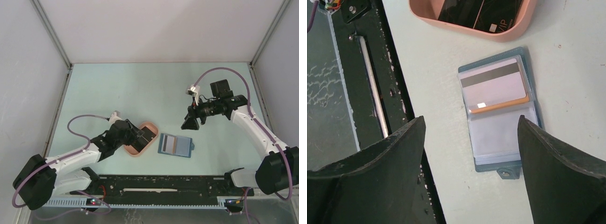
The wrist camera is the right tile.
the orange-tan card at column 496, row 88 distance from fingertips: 0.176 m
